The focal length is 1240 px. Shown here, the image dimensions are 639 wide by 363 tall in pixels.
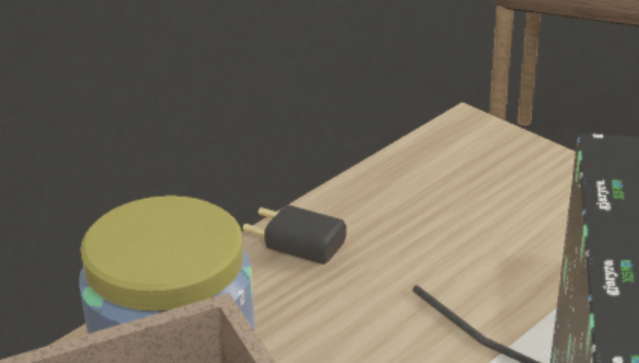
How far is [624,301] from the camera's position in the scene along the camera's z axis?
1.452ft

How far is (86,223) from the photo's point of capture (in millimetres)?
2241

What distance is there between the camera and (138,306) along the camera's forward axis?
0.548 meters

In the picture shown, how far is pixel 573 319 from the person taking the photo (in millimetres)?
503

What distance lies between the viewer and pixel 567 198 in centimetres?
80.1
